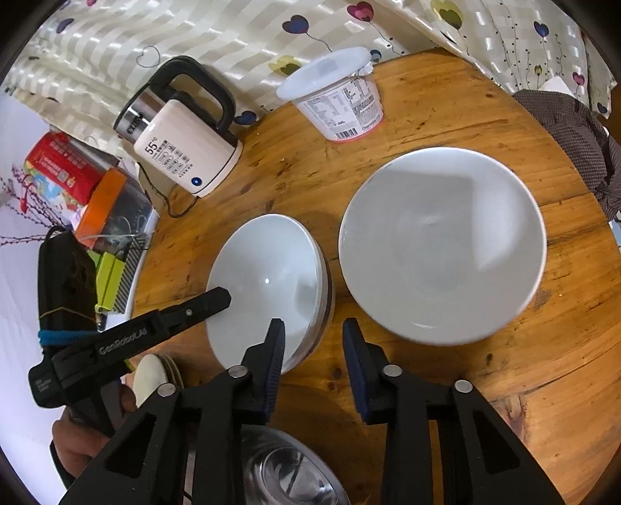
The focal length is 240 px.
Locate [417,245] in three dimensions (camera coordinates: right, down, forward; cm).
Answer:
(7.1, -1.2, 14.7)

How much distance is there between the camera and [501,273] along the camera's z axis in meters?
0.10

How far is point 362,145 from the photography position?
0.800 feet

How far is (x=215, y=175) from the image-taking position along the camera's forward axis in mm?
386

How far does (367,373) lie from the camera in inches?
3.08

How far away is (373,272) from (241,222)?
225 millimetres

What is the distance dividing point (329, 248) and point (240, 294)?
0.09m

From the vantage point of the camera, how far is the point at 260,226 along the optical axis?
0.17m

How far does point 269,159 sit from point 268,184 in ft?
0.20

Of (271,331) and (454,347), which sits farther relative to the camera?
(454,347)

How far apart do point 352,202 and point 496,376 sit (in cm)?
14.5

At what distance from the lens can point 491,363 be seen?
109 millimetres

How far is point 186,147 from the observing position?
32.7 centimetres

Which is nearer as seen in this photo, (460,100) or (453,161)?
(453,161)

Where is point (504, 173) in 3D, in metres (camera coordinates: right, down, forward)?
(0.105, -0.049, 0.091)

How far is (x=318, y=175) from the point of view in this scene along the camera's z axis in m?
0.26

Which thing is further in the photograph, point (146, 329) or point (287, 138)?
point (287, 138)
